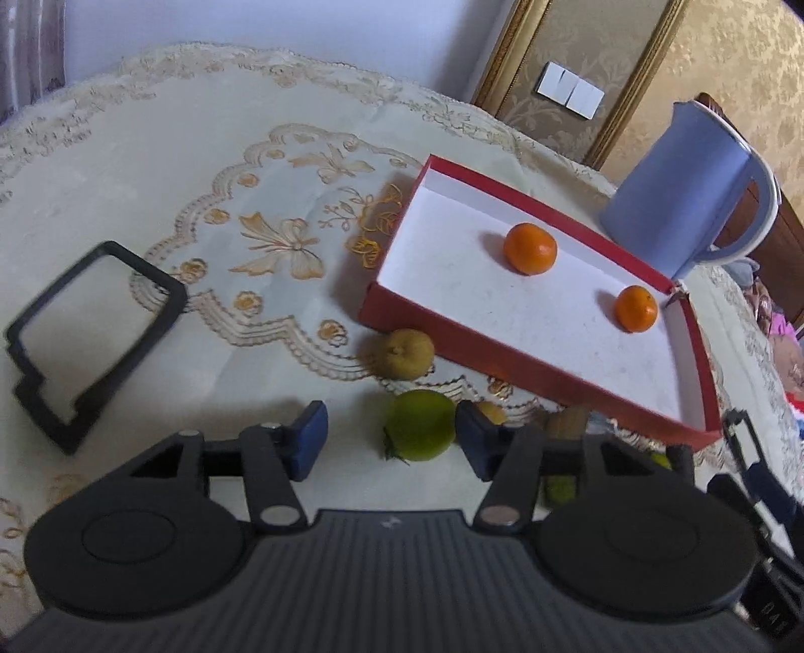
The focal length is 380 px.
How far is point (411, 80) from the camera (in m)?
0.81
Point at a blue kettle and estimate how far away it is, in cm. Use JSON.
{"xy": [677, 200], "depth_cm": 33.9}
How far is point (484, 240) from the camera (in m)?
0.31
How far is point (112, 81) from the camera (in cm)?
35.8
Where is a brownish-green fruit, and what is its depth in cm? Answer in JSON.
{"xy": [420, 425], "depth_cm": 15.2}
